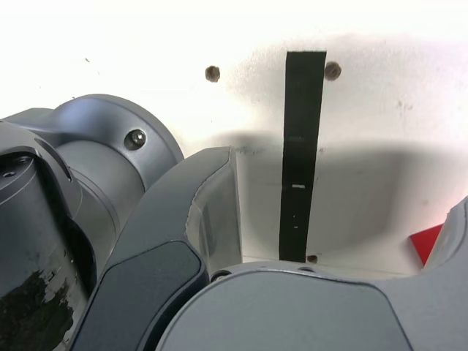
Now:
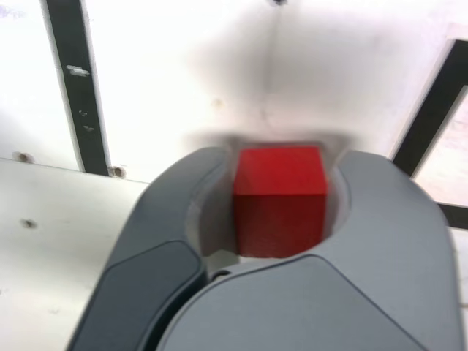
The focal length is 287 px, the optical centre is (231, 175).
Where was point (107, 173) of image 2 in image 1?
[304, 260]
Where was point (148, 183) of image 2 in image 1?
[339, 266]
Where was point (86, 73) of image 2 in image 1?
[304, 187]
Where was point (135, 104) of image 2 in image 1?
[345, 207]
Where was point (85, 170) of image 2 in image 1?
[282, 258]
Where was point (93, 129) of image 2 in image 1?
[297, 227]
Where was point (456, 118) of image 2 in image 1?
out of view
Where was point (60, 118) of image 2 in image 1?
[272, 220]
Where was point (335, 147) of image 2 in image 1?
out of view
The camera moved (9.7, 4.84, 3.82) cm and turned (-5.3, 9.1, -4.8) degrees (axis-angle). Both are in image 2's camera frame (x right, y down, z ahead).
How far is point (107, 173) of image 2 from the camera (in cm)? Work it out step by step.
In image 1: (304, 260)
Lens distortion: small
With the camera's turn undone = (304, 260) rotated by (5.3, -9.1, 4.8) degrees = (250, 234)
Parallax in x = 250 - 107 = 143 px
Pixels from centre = 250 - 231 = 19 px
Depth = (focal length * move right - pixels from centre * move ahead) / parallax = (287 * 9.7 - 19 * 3.82) / 143 = (2783.9 - 72.58) / 143 = 2711.32 / 143 = 19.0 cm
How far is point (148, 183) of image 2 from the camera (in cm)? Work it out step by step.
In image 1: (339, 266)
Lens distortion: small
With the camera's turn undone = (339, 266) rotated by (5.3, -9.1, 4.8) degrees = (281, 241)
Parallax in x = 281 - 148 = 133 px
Pixels from centre = 281 - 231 = 50 px
Depth = (focal length * move right - pixels from centre * move ahead) / parallax = (287 * 9.7 - 50 * 3.82) / 133 = (2783.9 - 191) / 133 = 2592.9 / 133 = 19.5 cm
